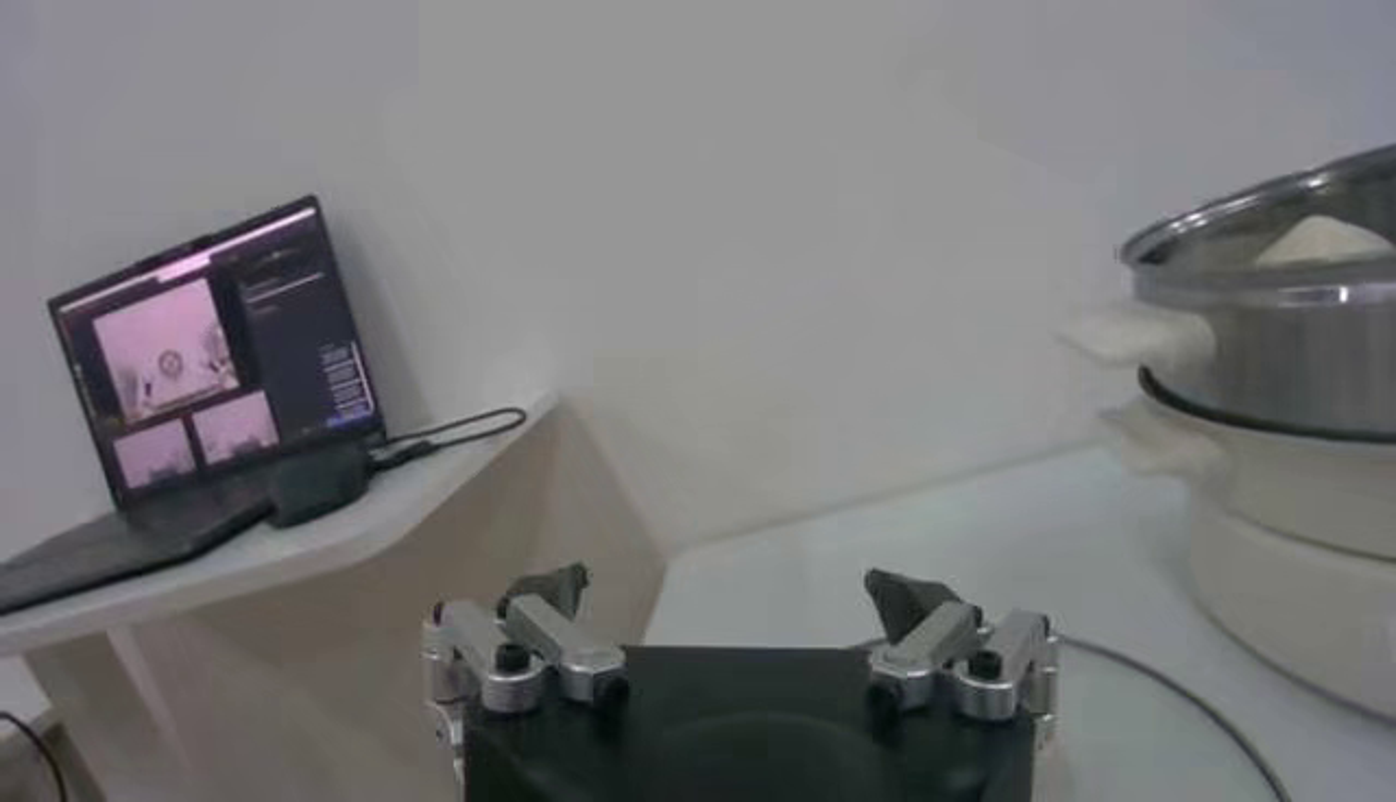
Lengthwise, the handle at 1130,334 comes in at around 7.0 centimeters.
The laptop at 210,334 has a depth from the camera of 73.0 centimeters.
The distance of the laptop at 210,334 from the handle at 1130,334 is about 81.1 centimeters.
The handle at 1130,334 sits 34.6 centimeters from the camera.
